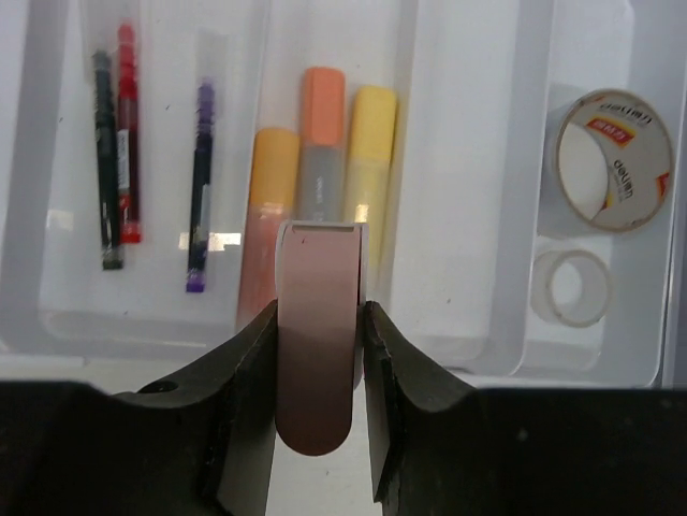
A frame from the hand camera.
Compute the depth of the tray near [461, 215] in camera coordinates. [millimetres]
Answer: 265 millimetres
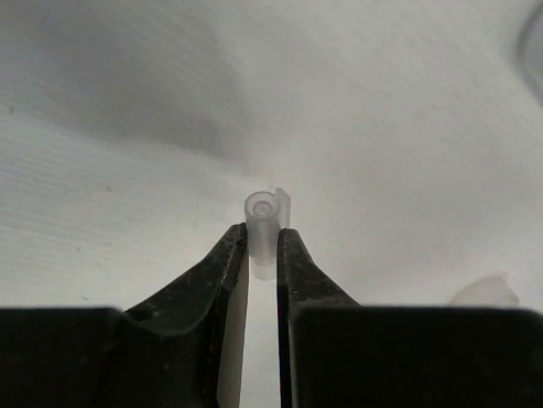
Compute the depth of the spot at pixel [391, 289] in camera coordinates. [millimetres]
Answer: 283 millimetres
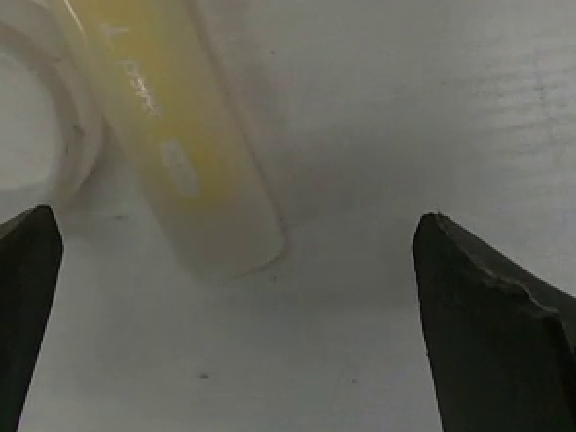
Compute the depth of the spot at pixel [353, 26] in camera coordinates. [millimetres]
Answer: 154 millimetres
